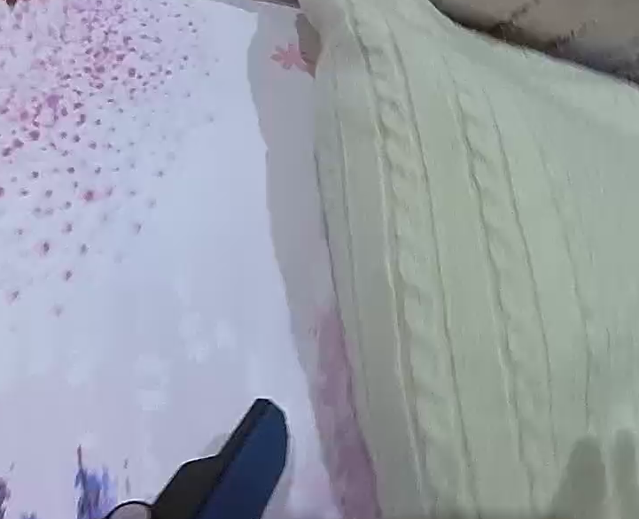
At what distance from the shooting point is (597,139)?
0.668 ft

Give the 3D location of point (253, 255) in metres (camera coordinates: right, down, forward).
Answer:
(-0.020, -0.001, 0.167)

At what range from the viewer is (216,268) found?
161 millimetres

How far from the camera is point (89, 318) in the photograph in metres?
0.141

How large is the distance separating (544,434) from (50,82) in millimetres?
202

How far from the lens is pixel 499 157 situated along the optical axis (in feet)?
0.509

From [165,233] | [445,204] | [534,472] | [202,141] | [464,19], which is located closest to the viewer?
[534,472]

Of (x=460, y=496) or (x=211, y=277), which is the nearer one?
(x=460, y=496)

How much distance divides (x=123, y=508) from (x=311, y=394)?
75 mm

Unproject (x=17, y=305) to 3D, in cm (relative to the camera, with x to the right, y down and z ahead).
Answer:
(-8.6, 1.2, 13.6)

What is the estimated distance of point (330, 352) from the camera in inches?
6.19

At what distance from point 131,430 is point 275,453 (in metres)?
0.043

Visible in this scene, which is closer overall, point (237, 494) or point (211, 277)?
point (237, 494)

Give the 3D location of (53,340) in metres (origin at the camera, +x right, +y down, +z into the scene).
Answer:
(-0.073, 0.021, 0.134)

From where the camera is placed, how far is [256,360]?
0.148m

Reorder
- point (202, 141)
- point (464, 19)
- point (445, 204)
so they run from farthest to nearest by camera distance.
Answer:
point (464, 19)
point (202, 141)
point (445, 204)

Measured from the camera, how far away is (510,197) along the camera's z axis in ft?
0.488

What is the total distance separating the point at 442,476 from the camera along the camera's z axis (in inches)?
4.35

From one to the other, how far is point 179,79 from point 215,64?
0.019m

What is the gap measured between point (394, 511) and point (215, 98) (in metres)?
0.158

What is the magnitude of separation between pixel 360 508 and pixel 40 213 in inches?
4.96

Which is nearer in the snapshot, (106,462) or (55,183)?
(106,462)

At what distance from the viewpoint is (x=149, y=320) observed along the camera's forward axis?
0.146 meters
